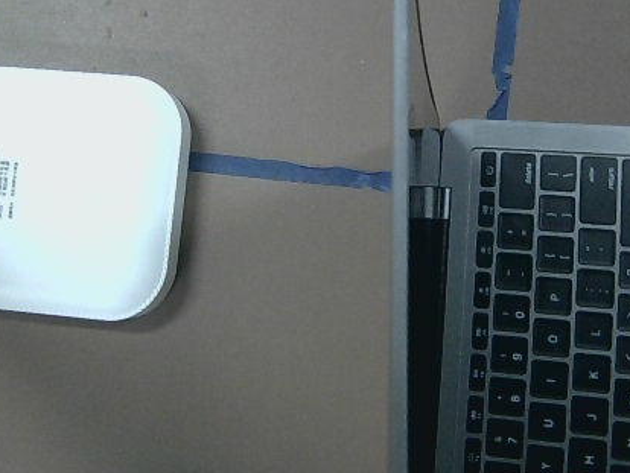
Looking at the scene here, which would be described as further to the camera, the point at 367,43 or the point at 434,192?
the point at 367,43

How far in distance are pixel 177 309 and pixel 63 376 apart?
0.067m

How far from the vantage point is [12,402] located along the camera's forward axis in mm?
367

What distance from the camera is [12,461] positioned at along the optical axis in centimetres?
36.5

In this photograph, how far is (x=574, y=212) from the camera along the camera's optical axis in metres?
0.323

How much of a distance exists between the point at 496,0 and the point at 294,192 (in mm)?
139

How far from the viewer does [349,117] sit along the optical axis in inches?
13.78

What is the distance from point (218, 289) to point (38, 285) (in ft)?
0.280

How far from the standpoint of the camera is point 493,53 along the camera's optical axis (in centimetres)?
34.2

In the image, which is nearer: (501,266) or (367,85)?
(501,266)

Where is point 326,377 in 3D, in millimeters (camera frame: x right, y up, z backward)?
(6, -68, -345)

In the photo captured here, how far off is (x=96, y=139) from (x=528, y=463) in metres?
0.254

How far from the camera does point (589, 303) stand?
321 mm

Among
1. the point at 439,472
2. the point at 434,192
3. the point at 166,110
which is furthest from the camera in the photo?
the point at 166,110

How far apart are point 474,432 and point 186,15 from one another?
250 millimetres

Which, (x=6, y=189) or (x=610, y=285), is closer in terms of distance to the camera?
(x=610, y=285)

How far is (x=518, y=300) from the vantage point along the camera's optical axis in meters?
0.324

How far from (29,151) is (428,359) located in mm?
216

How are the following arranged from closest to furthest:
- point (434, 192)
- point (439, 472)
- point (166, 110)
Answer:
point (434, 192) < point (439, 472) < point (166, 110)

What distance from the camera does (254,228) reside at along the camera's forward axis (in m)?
0.354

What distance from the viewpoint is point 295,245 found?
1.150 feet

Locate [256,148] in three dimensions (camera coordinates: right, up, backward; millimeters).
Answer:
(-29, 45, -356)

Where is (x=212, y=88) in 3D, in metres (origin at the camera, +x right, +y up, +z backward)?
(-0.052, 0.076, -0.361)
